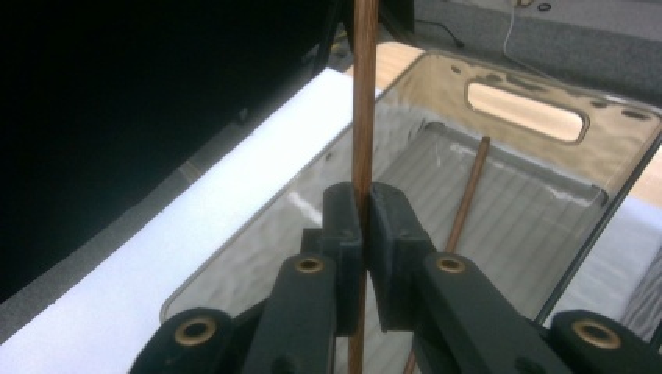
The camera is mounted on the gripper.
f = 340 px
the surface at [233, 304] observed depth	239 millimeters
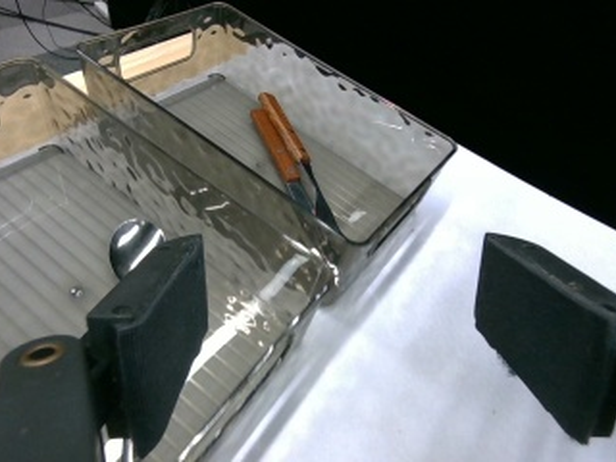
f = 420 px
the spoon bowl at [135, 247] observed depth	273 millimeters
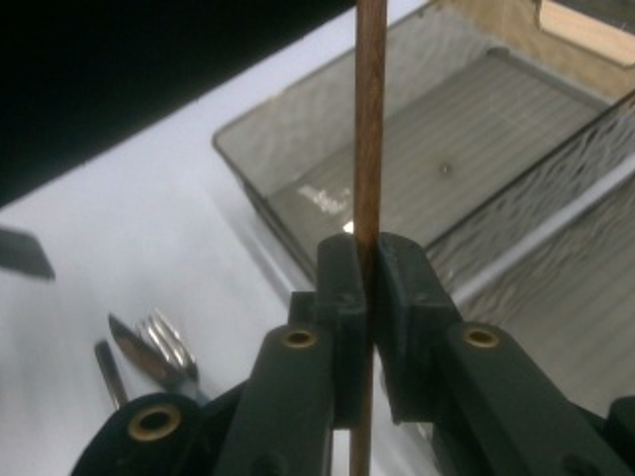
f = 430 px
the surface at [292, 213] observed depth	325 millimeters
